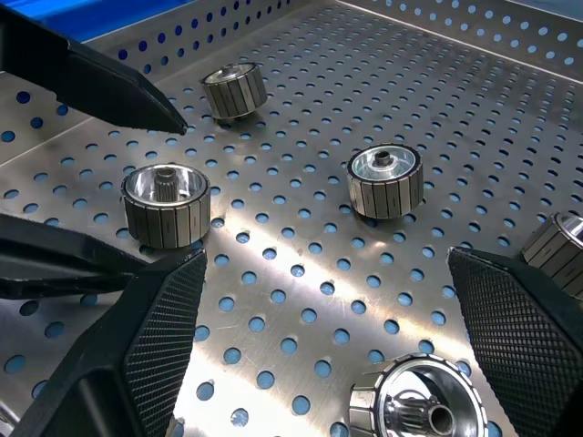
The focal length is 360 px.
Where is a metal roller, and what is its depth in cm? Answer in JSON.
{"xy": [167, 196], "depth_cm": 16.4}
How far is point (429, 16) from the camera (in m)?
0.35
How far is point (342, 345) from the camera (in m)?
0.15
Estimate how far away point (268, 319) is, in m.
0.15
